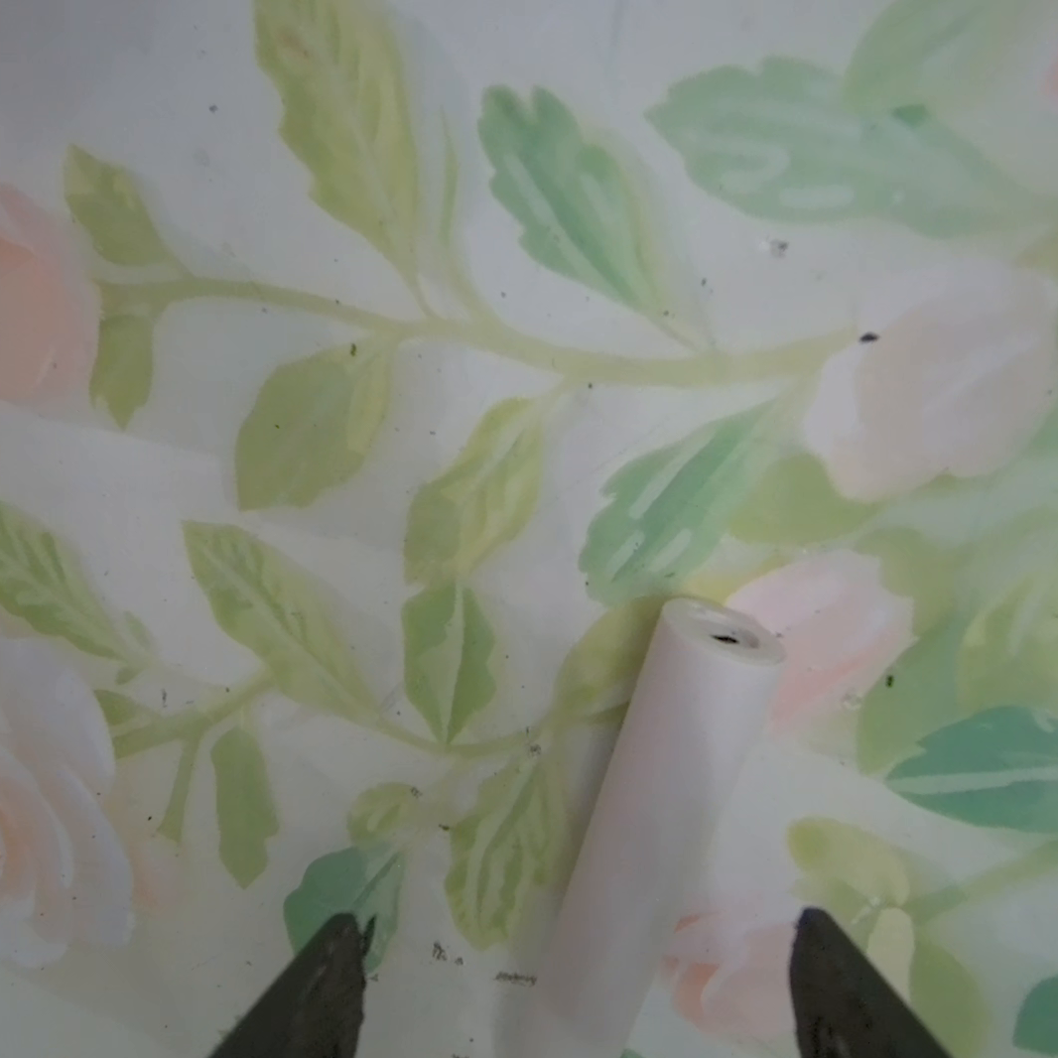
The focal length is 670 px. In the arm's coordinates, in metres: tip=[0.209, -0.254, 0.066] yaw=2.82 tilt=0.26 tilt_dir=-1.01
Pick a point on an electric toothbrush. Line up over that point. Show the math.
Electric toothbrush: at (667, 805)
Where the gripper would land: (625, 788)
Error right in the image: about 0.009 m
Error up in the image: about -0.001 m
Image right, in the arm's axes = (cos(yaw), sin(yaw)) = (cos(2.82), sin(2.82)) = (-0.949, 0.316)
Image up, in the arm's axes = (-sin(yaw), cos(yaw)) = (-0.316, -0.949)
Move = error right * image right + error up * image up = 0.009 * (-0.949, 0.316) + (-0.001) * (-0.316, -0.949) = (-0.008, 0.004) m
Target = tip + move = (0.209, -0.254) + (-0.008, 0.004) = (0.201, -0.250) m
Length of the move = sqrt((-0.008)^2 + 0.004^2) = 0.009 m
Already lined up (within 0.02 m)? 0.009 < 0.02, so yes
